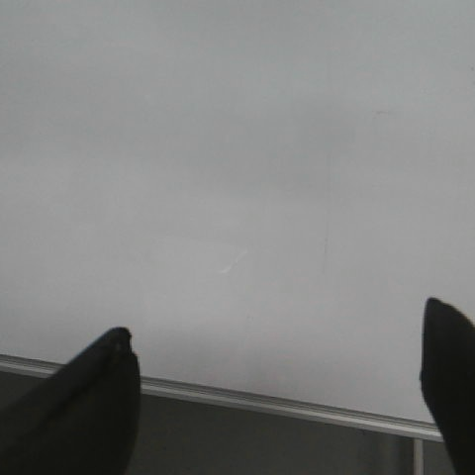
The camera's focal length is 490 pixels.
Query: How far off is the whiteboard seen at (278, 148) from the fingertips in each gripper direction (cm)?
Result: 0.2 centimetres to the left, 0.9 centimetres up, 20.5 centimetres forward
